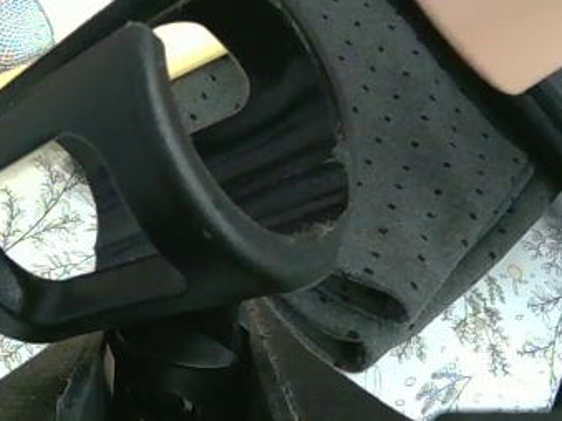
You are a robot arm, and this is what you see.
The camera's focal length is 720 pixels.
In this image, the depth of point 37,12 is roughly 30.3 cm.
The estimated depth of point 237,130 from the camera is 10.3 cm.
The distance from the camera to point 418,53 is 46.3 cm.
